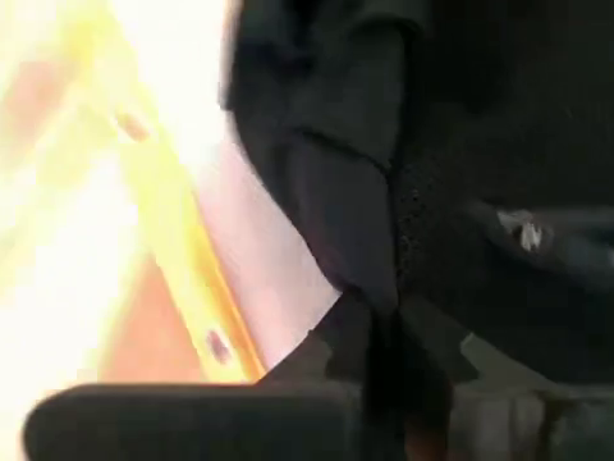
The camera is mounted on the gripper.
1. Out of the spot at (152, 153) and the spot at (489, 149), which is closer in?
the spot at (489, 149)
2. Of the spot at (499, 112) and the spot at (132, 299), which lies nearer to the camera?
the spot at (499, 112)
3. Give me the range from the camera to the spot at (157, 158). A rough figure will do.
20 cm
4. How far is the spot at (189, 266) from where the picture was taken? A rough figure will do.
20 cm
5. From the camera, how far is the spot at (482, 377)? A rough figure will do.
6 cm
